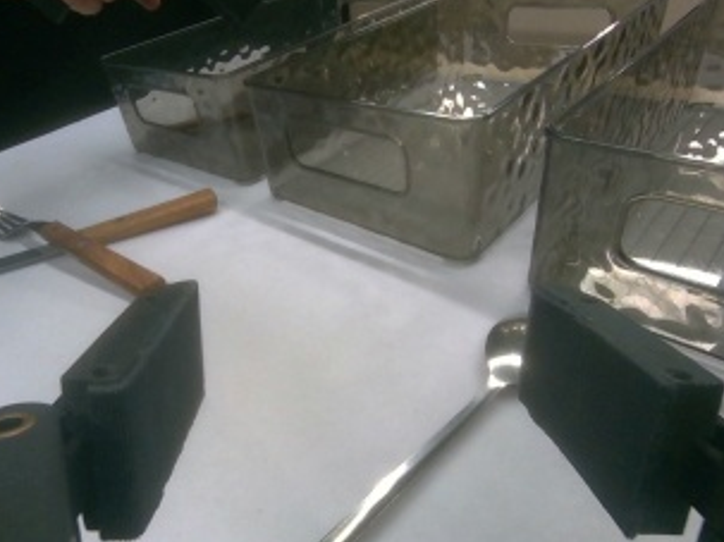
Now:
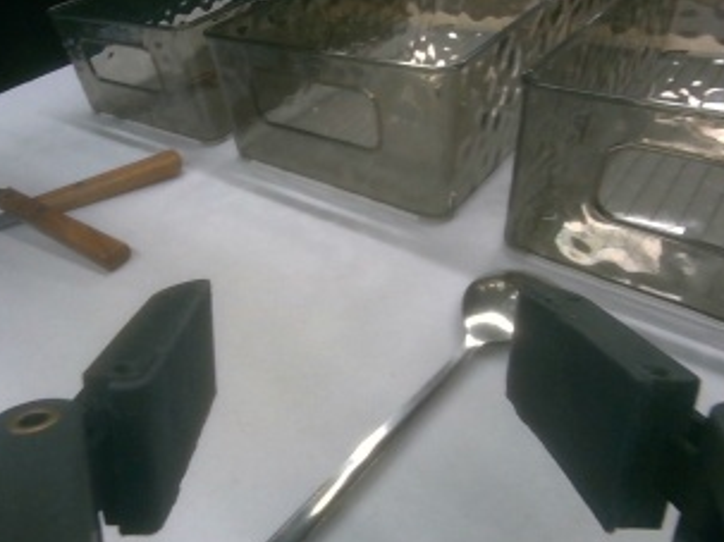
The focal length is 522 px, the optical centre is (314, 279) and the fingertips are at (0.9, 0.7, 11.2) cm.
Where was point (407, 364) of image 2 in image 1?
[430, 402]
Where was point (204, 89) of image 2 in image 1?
[241, 133]
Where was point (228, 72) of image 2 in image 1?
[264, 118]
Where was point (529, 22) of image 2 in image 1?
[554, 77]
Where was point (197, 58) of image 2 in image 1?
[235, 104]
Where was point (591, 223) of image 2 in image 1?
[615, 270]
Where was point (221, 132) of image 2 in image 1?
[255, 173]
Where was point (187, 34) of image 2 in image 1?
[227, 82]
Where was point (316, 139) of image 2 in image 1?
[346, 182]
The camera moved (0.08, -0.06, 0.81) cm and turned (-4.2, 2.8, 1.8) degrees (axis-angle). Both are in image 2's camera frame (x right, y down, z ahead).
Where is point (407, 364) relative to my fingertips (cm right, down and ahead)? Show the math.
In image 1: (430, 402)
Lens distortion: small
Without the rotation = (430, 402) rotated by (4.2, -2.8, -1.8) degrees = (405, 358)
Shift in y = 358 - 364 = -6 px, too small to triangulate
Depth by eye ≈ 19.6 cm
Right of the camera = (x - centre x) · depth / focal length = (407 - 314) · 19.6 / 522 = 3.5 cm
Down from the camera = (y - centre y) · depth / focal length = (364 - 279) · 19.6 / 522 = 3.2 cm
From the fingertips = (right, down, depth) - fingertips = (3.5, 3.2, 19.6) - (0.9, 0.7, 11.2) = (2.6, 2.5, 8.4) cm
Between the fingers? no
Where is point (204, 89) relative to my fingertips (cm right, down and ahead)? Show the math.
In image 1: (241, 133)
Lens distortion: small
Without the rotation = (241, 133) rotated by (4.2, -2.8, -1.8) degrees = (207, 92)
Shift in x = 207 - 204 = 3 px, too small to triangulate
Depth by eye ≈ 32.5 cm
Right of the camera = (x - centre x) · depth / focal length = (204 - 314) · 32.5 / 522 = -6.8 cm
Down from the camera = (y - centre y) · depth / focal length = (89 - 279) · 32.5 / 522 = -11.8 cm
From the fingertips = (right, down, depth) - fingertips = (-6.8, -11.8, 32.5) - (0.9, 0.7, 11.2) = (-7.7, -12.5, 21.3) cm
Between the fingers? no
